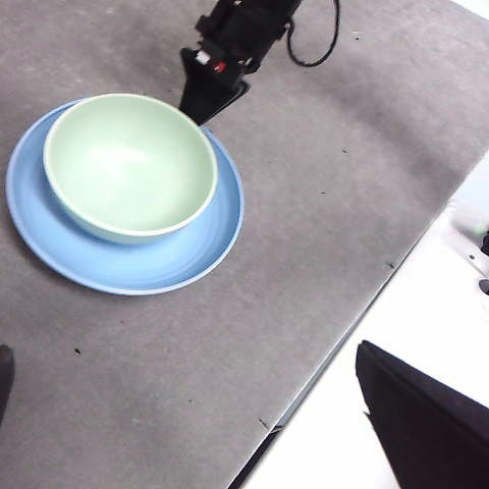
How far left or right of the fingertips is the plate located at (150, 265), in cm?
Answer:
left: 3.4
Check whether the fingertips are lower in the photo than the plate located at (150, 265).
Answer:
yes
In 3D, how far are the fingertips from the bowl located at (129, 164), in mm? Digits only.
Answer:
350
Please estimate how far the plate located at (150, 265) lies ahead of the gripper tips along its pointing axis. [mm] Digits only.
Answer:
273
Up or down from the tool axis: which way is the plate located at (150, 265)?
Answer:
down
